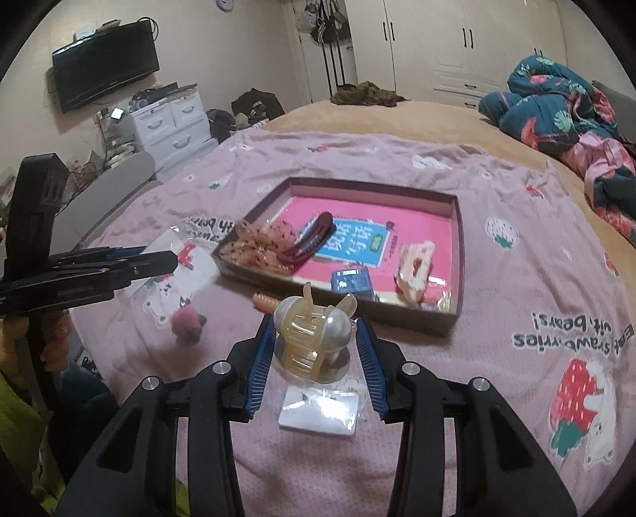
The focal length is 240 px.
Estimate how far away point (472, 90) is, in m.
1.581
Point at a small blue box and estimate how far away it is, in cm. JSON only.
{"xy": [348, 280], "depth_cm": 25.8}
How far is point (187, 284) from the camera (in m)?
0.320
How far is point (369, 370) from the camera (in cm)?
8.6
